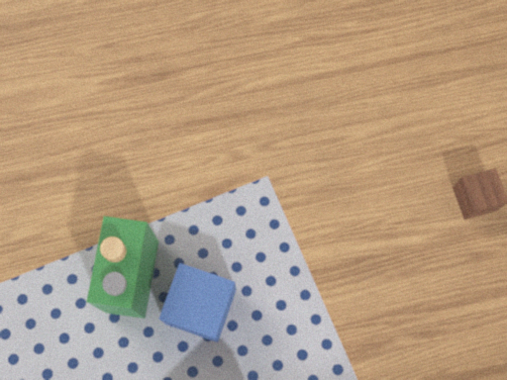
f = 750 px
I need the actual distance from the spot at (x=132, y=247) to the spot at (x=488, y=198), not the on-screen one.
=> 11 inches
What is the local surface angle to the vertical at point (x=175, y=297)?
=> 90 deg
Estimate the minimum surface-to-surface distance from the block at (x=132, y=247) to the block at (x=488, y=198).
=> 10 inches
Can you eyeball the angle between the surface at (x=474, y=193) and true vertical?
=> 89 deg
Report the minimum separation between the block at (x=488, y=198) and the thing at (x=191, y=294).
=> 8 inches
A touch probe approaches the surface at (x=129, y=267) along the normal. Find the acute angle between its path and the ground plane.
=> 90 deg
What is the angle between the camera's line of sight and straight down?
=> 15 deg
